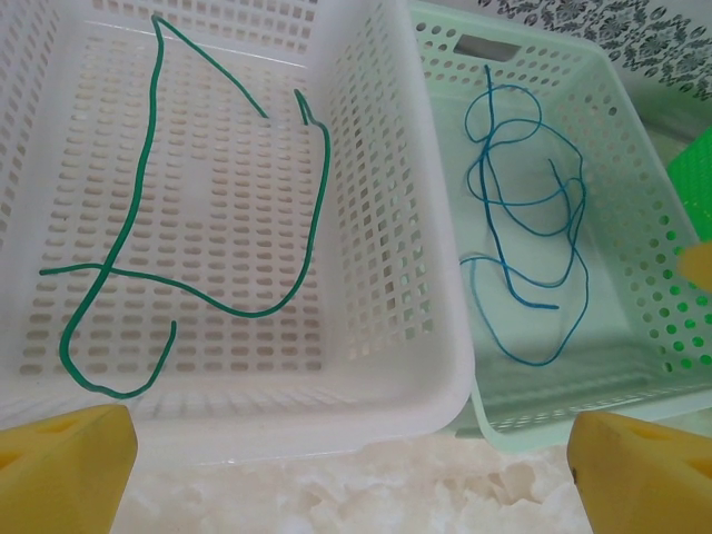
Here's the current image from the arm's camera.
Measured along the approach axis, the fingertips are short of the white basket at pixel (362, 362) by 6 inches.
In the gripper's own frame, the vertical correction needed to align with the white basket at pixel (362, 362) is 4 inches down.
